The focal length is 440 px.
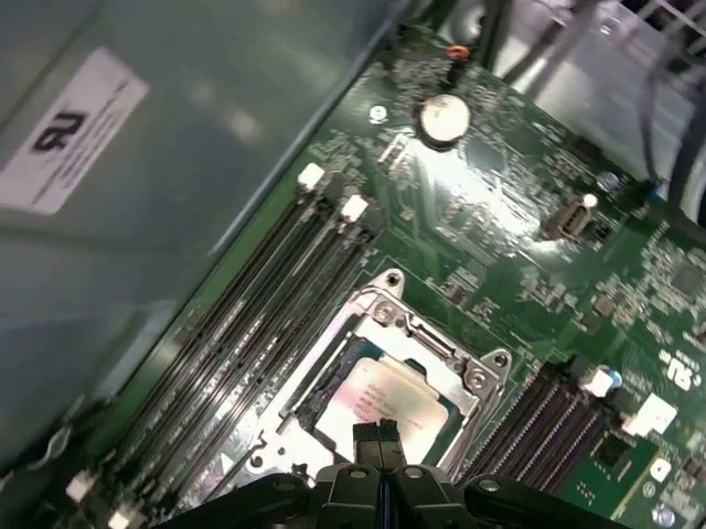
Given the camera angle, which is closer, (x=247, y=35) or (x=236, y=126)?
(x=247, y=35)

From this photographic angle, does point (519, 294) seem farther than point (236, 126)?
Yes

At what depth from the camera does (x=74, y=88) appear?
67 mm

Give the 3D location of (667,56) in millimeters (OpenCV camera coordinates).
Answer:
(144, -96, 196)

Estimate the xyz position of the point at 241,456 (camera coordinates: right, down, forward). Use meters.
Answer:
(-0.045, 0.078, 0.180)

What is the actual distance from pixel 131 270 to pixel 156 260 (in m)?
0.010

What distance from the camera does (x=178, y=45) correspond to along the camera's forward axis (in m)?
0.082

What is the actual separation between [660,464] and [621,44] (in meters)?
0.185

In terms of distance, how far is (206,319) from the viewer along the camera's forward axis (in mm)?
181

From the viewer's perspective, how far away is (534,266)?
0.600 feet

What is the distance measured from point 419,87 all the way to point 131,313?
144 millimetres

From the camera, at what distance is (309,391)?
17.9cm

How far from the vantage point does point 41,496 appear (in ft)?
0.591

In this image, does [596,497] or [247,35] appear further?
[596,497]

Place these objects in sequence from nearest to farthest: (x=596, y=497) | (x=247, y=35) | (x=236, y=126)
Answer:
(x=247, y=35) < (x=236, y=126) < (x=596, y=497)

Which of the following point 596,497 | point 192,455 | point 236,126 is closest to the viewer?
point 236,126

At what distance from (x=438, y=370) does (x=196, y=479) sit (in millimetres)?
109

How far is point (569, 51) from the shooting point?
0.200 m

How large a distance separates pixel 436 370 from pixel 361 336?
3.3cm

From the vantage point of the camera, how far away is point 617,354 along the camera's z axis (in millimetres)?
182

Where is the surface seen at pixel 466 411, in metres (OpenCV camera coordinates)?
(0.046, 0.058, 0.176)

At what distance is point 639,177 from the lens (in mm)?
183

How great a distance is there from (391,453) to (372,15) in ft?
0.504
